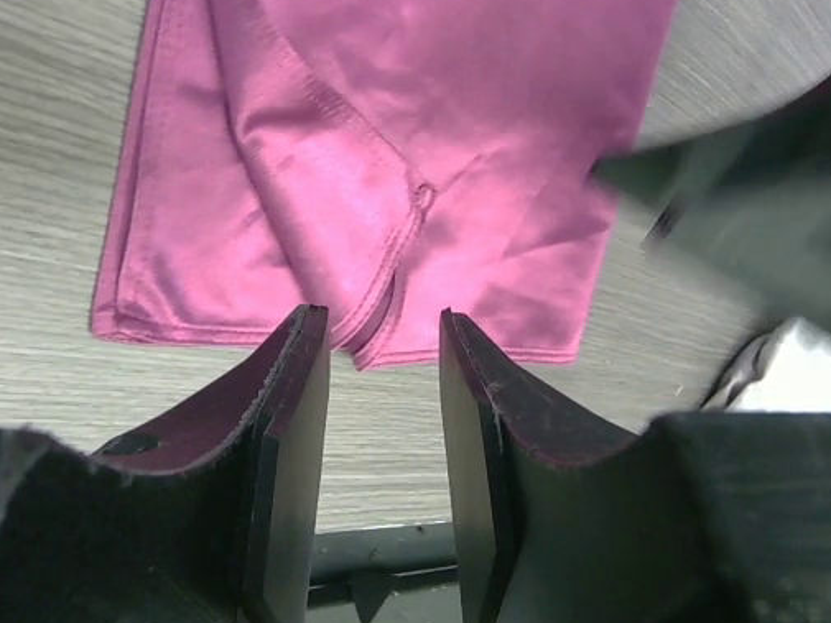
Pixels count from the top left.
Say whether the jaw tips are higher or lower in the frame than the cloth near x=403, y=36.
lower
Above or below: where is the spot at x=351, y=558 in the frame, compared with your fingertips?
below
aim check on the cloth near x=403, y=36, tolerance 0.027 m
yes
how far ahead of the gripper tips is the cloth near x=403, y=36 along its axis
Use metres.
0.133 m
